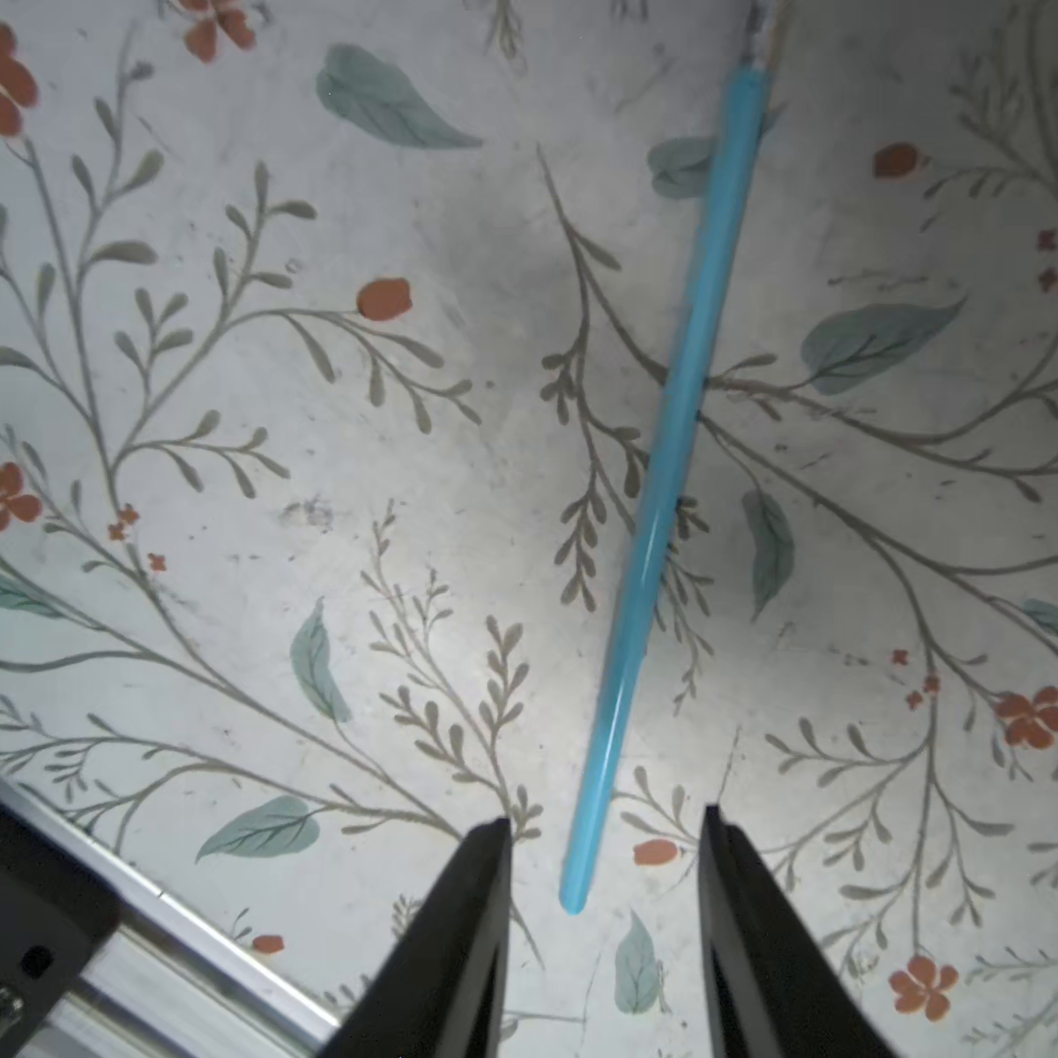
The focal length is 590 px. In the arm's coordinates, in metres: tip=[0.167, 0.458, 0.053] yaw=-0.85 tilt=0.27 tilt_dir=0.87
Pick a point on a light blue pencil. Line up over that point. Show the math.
Light blue pencil: at (745, 97)
Spot straight below the gripper: (622, 719)
Offset right in the picture ~ 0.021 m
Offset up in the picture ~ 0.116 m
Picture right, in the arm's axes = (cos(yaw), sin(yaw)) = (cos(-0.85), sin(-0.85)) = (0.660, -0.751)
Picture up, in the arm's axes = (-sin(yaw), cos(yaw)) = (0.751, 0.660)
Move = offset right * picture right + offset up * picture up = 0.021 * (0.660, -0.751) + 0.116 * (0.751, 0.660) = (0.101, 0.061) m
Target = tip + move = (0.167, 0.458) + (0.101, 0.061) = (0.268, 0.519) m
Length of the move = sqrt(0.101**2 + 0.061**2) = 0.118 m
Lined up before moving (within 0.02 m)? 0.118 >= 0.02, so no
